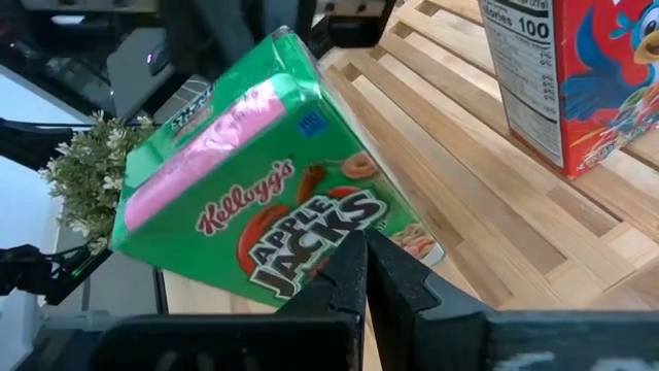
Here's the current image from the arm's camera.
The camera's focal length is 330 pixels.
Length of the straight line joining point (283, 105) and point (469, 139)?
[1] 15 centimetres
[2] 7 centimetres
Answer: 1
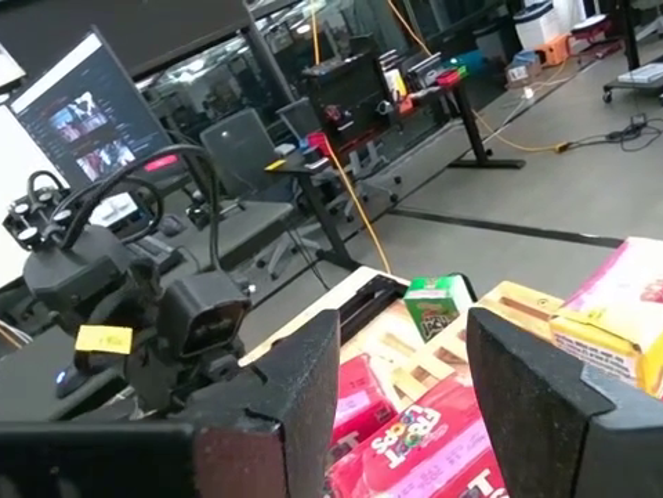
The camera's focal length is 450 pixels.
Length of the straight line joining point (90, 54) and point (325, 172)?
[1] 178 centimetres
[2] 338 centimetres
Answer: 1
